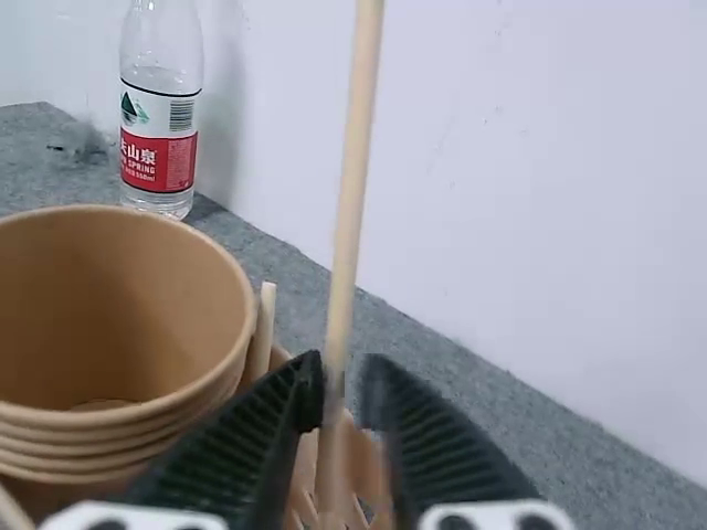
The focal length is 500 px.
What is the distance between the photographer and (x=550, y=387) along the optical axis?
0.40 metres

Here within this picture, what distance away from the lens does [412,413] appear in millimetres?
99

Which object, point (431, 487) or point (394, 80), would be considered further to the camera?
point (394, 80)

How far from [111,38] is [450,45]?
1.126ft

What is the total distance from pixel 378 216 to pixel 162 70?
0.20 metres

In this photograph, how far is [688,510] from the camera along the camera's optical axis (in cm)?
33.3

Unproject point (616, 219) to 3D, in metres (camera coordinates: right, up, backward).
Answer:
(0.175, 0.028, -0.329)

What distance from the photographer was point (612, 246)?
13.26 inches

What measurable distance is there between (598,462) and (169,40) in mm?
432

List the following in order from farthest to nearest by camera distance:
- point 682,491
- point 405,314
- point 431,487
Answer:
point 405,314 > point 682,491 > point 431,487

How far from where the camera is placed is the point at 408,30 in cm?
34.8

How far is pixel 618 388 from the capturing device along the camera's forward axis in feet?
1.23

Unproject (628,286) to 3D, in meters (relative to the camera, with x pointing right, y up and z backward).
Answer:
(0.190, -0.017, -0.342)

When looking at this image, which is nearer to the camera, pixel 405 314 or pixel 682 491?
pixel 682 491

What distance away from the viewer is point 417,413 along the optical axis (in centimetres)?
9.9

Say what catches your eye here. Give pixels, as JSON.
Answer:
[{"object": "held chopstick", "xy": [348, 221]}, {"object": "cups", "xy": [112, 320]}]

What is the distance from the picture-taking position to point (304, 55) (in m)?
0.39

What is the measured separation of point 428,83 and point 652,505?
32.2 cm
